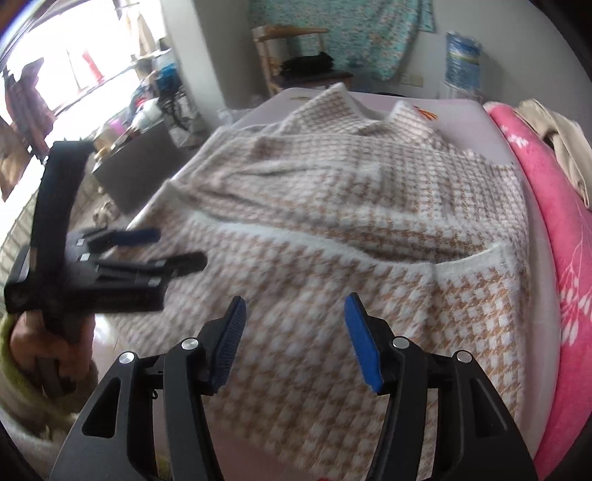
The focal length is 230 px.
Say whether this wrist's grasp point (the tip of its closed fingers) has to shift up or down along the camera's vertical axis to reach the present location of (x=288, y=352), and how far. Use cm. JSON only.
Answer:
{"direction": "down", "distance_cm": 3.0}

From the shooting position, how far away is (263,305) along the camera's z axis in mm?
151

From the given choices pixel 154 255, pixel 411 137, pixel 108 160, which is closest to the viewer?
pixel 154 255

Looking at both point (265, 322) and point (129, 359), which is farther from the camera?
point (265, 322)

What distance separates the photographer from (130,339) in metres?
0.164

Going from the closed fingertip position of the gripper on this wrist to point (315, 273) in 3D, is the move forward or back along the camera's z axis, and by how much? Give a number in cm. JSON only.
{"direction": "forward", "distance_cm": 3.1}

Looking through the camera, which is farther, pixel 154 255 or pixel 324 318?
pixel 154 255

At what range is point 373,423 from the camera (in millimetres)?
102

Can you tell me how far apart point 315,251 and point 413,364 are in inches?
4.44

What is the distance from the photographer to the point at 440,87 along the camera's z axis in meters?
1.093

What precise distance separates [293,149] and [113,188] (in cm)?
136.5

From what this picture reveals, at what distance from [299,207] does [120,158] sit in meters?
1.384

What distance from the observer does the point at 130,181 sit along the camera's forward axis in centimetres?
110.1

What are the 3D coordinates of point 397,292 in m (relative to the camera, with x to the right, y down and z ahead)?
(0.070, 0.031, 0.140)

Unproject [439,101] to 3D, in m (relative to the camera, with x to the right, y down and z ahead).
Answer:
(0.368, -0.361, 0.401)

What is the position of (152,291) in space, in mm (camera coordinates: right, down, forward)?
(-71, 23, 98)

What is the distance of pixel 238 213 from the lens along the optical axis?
0.230m

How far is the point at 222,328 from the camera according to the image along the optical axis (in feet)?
0.289

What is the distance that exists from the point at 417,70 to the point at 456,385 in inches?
74.53

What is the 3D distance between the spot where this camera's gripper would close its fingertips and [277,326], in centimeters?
2.3

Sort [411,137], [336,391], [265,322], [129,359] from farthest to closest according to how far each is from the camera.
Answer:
[411,137]
[265,322]
[336,391]
[129,359]

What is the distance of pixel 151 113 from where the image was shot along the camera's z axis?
1055 mm

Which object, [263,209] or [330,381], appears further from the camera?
[263,209]

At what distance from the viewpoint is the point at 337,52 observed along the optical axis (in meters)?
1.206

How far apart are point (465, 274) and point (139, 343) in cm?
27.8

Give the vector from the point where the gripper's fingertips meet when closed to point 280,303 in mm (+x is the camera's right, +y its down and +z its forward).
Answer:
(-10, 3, 22)

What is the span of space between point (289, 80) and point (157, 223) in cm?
111.1
